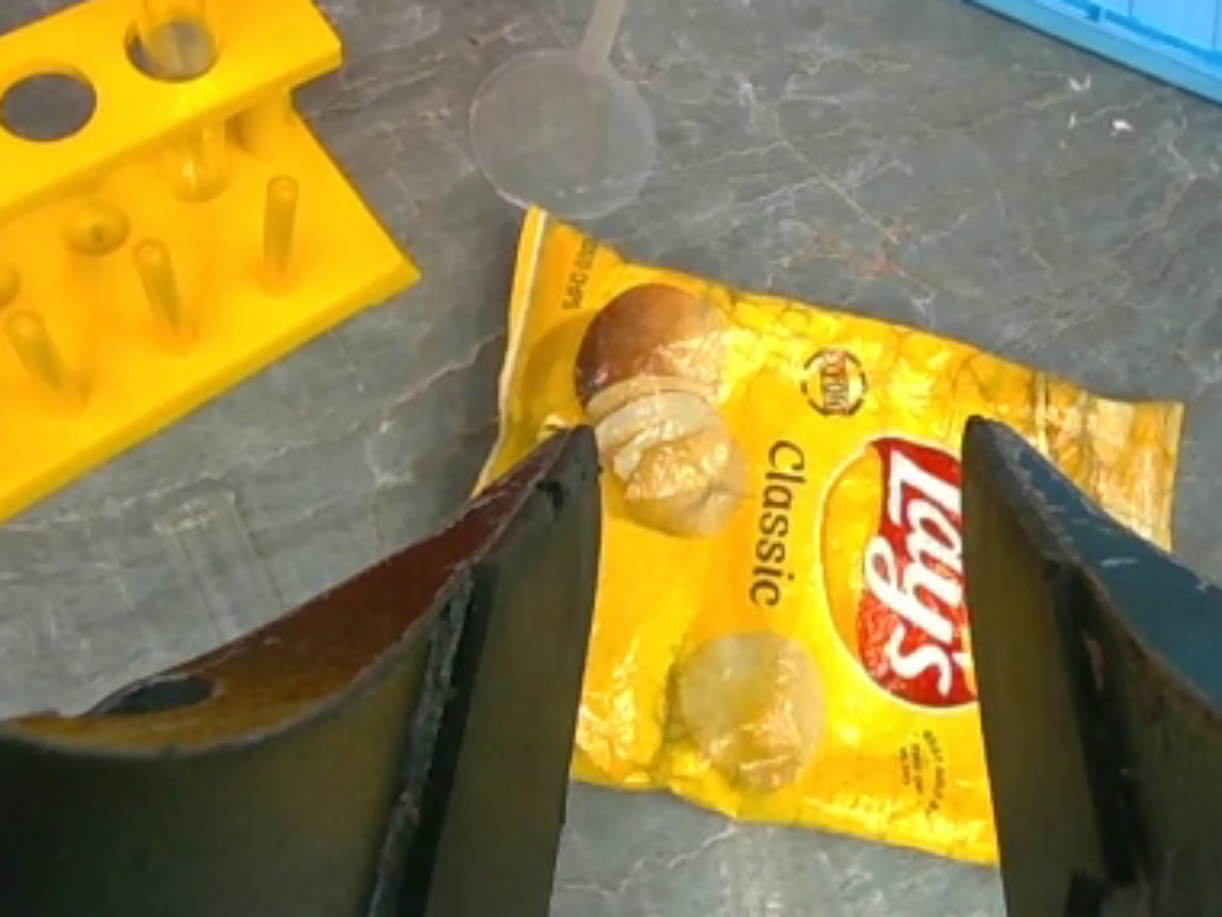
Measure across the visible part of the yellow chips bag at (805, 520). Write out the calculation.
Actual size ≈ 16.3 cm
Edges: (719, 808), (866, 318)
Size in pixels = √((866 − 719)² + (808 − 318)²) = 512 px
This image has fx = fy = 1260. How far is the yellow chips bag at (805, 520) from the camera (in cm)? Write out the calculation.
Distance from the camera = focal length × actual size / size in pixels = 1260 × 16.3 / 512 = 40.1 cm
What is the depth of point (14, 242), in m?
0.35
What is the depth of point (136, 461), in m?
0.35
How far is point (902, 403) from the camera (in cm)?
42.9
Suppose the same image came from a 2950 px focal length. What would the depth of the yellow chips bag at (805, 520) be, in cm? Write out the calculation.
Distance from the camera = focal length × actual size / size in pixels = 2950 × 16.3 / 512 = 93.9 cm
